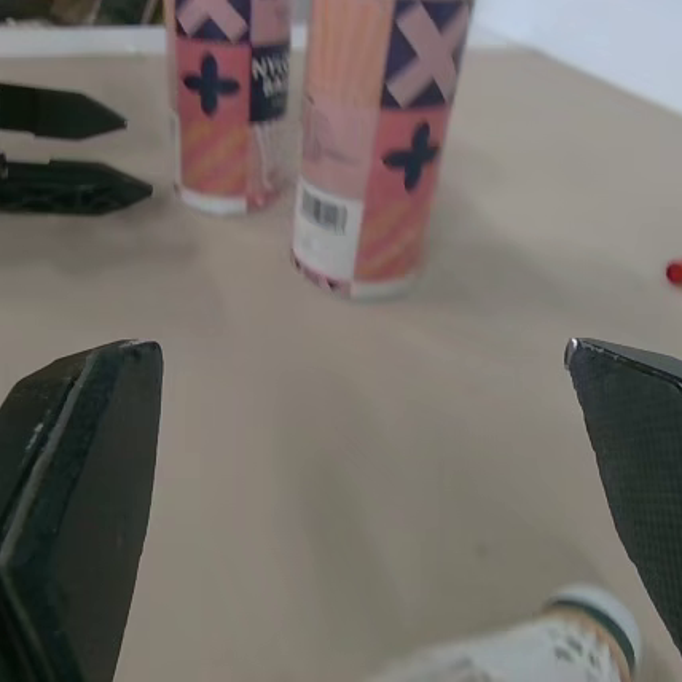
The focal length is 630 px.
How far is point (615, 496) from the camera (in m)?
0.09
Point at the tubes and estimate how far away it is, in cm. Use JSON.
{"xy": [386, 115], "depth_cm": 25.2}
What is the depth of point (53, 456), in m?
0.06
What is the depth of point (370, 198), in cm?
27.3
